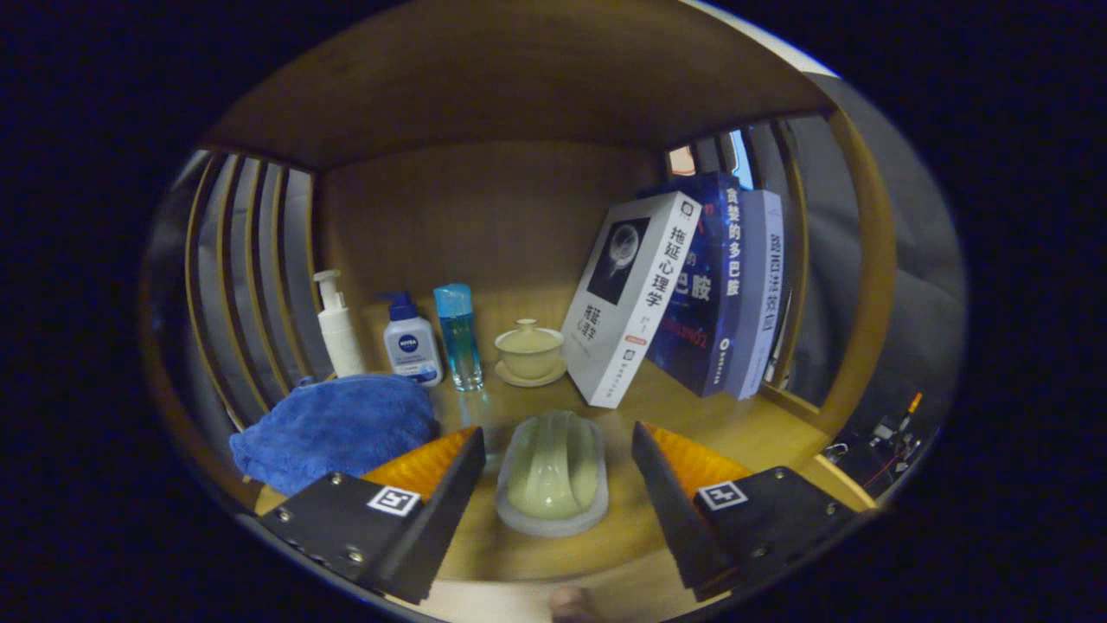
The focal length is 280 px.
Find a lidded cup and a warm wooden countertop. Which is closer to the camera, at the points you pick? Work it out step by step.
Lidded cup: at (528, 350), depth ≈ 30.0 cm
Warm wooden countertop: at (761, 433), depth ≈ 19.6 cm
Comparison: 19.6 < 30.0
Closer: warm wooden countertop
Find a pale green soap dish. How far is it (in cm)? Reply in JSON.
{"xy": [552, 474], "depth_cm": 13.9}
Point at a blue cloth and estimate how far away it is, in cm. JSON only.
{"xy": [333, 428], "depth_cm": 13.4}
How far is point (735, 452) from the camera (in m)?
0.180
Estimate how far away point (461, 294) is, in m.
0.290
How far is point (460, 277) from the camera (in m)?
0.362
